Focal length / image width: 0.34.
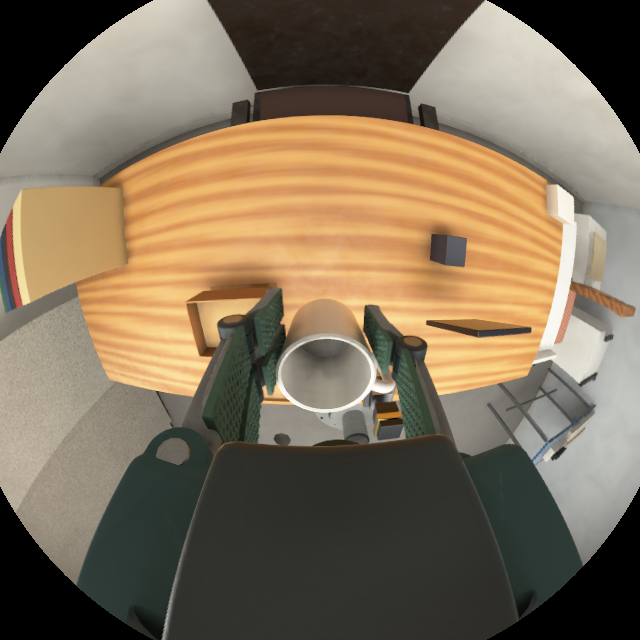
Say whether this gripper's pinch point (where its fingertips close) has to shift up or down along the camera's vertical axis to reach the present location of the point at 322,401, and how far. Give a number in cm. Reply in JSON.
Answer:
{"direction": "down", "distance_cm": 6.3}

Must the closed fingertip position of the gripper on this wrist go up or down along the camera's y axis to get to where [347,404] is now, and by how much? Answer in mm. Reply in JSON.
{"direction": "down", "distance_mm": 62}

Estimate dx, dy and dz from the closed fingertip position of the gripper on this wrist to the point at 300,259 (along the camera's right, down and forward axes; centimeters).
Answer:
(-4.4, -13.2, 25.7)

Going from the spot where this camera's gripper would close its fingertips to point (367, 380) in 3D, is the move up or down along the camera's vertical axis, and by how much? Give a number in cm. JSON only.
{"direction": "down", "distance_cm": 4.0}

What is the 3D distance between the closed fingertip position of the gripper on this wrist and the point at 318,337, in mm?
33

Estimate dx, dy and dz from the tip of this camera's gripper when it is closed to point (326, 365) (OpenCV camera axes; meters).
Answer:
(0.003, 0.041, 0.053)

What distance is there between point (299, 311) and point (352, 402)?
99 mm

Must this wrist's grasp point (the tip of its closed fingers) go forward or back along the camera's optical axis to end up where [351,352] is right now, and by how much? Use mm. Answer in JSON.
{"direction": "forward", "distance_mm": 47}

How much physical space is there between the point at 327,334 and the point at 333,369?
0.088 m

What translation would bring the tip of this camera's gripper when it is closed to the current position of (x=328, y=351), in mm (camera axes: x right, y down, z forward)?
(6, 27, 65)

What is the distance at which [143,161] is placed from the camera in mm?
317

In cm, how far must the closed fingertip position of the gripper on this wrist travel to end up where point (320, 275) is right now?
28.8

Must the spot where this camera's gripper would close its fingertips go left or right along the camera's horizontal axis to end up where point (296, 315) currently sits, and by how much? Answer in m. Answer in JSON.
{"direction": "left", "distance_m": 0.026}

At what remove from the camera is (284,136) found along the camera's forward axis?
1.077 feet

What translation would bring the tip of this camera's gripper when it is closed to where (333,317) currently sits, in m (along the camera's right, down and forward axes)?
(0.007, -0.010, -0.004)

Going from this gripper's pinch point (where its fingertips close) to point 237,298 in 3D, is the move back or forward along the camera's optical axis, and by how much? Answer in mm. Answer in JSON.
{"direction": "forward", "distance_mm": 174}

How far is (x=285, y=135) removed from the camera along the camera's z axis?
1.074 ft

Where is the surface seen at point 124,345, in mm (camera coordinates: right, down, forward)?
(-663, 87, 524)

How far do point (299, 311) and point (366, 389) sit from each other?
0.320 ft

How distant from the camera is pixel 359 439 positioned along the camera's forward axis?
3.817 feet
